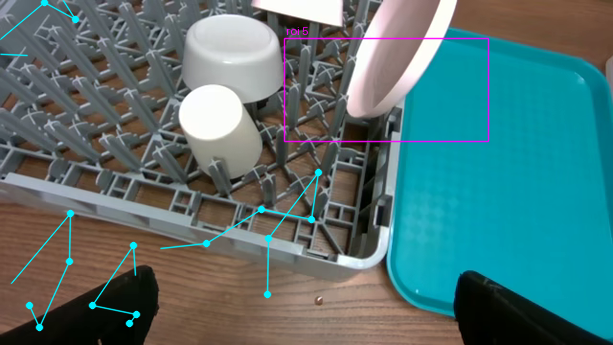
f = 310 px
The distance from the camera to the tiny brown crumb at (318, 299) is 13.2 inches.
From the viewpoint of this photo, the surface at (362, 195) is 14.5 inches away.
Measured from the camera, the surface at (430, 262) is 14.2 inches away.
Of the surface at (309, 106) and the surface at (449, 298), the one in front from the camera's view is the surface at (449, 298).
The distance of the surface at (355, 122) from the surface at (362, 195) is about 3.9 inches.
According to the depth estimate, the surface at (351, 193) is 14.8 inches from the camera.
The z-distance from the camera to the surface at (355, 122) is 15.8 inches.
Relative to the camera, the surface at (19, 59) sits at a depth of 15.1 inches.
